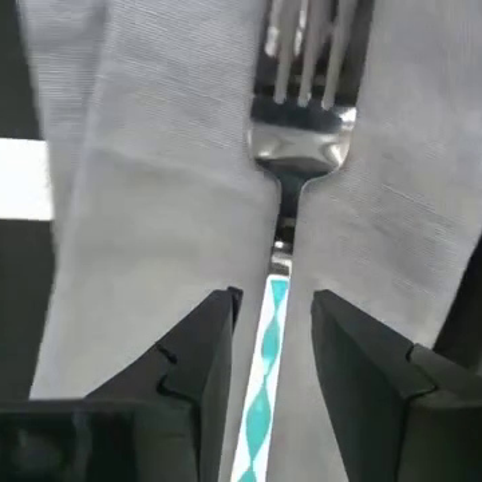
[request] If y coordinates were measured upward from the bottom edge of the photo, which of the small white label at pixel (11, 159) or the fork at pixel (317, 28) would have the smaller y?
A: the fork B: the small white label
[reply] B
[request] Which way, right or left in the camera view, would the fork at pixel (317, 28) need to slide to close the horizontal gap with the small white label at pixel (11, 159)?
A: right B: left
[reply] B
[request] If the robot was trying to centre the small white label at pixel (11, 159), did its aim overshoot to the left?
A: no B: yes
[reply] A
